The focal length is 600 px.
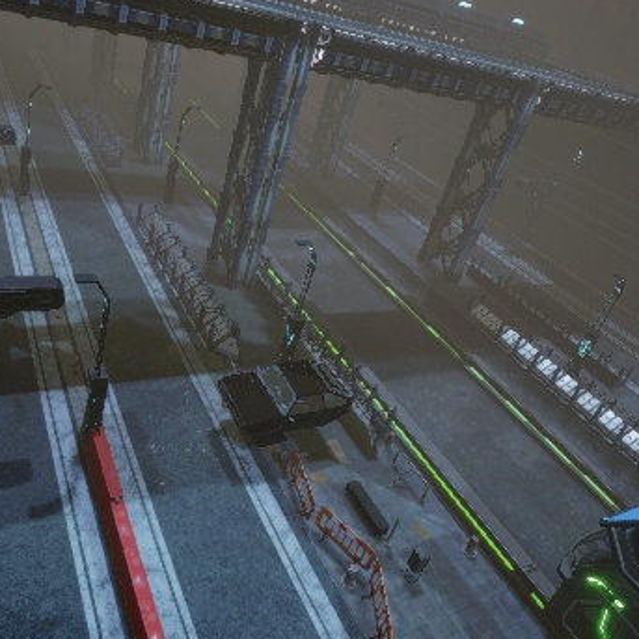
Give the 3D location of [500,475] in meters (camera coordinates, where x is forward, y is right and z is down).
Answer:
(23.73, 6.91, 5.91)

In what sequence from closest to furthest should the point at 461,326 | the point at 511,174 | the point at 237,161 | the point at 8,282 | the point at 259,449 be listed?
the point at 8,282 < the point at 259,449 < the point at 237,161 < the point at 461,326 < the point at 511,174

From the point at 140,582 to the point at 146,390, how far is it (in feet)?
24.8

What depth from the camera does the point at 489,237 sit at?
145 feet

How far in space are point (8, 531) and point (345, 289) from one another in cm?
2160

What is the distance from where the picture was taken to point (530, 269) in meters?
40.9

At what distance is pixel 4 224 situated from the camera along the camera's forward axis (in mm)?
26691

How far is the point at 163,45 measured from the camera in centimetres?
3368

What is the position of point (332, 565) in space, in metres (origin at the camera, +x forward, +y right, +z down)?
(16.85, 0.32, 6.63)

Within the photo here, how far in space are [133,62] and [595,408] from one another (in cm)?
5661

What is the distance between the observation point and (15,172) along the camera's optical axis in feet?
103

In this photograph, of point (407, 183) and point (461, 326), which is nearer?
point (461, 326)

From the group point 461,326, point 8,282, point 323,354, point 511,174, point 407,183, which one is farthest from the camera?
point 407,183

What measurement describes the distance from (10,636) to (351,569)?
8.08 meters

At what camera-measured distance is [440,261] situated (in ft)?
123

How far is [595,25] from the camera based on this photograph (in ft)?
178

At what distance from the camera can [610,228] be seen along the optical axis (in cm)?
4017

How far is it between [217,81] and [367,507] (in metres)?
58.0

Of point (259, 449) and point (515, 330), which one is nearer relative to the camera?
point (259, 449)

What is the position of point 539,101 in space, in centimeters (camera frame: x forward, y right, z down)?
(3006, 1118, -1123)

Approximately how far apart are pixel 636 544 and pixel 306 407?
9679 mm

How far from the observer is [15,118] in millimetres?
38239

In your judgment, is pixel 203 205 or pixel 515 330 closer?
pixel 515 330
